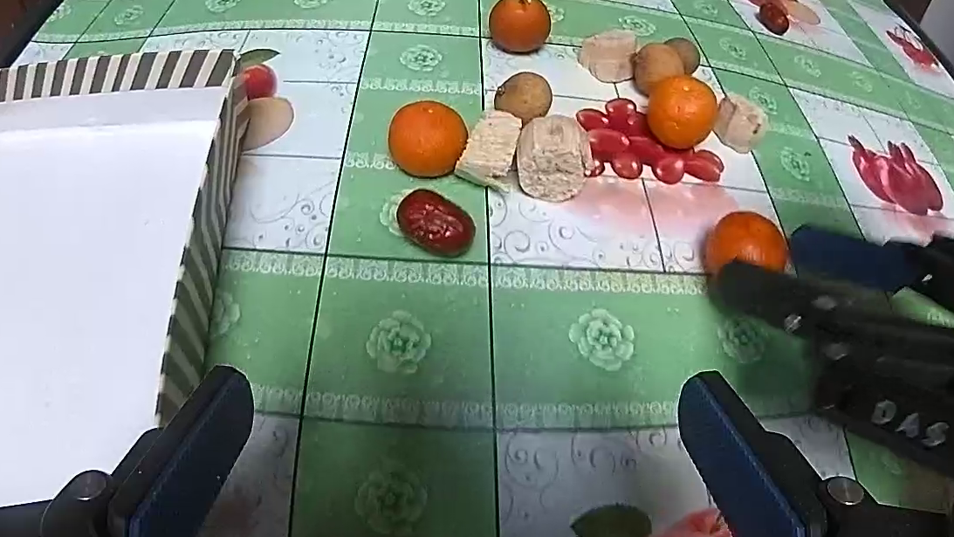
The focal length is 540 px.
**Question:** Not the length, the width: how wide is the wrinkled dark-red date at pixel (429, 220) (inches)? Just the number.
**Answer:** 0.7

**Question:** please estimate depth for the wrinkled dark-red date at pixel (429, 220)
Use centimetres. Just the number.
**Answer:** 18.2

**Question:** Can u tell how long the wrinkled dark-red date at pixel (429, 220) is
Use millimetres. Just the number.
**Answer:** 28

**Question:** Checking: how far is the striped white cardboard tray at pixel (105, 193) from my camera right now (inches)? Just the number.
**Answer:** 7.4

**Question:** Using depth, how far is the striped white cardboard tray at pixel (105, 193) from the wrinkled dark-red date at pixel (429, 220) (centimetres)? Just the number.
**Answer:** 13.9

